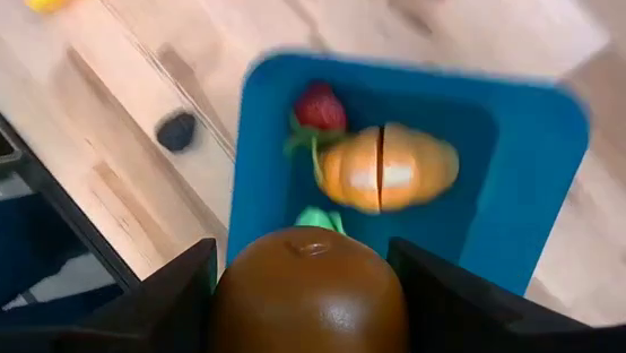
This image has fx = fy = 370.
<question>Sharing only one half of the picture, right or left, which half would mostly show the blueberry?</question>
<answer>Left.</answer>
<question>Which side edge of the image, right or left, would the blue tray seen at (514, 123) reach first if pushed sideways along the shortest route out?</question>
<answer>Right.</answer>
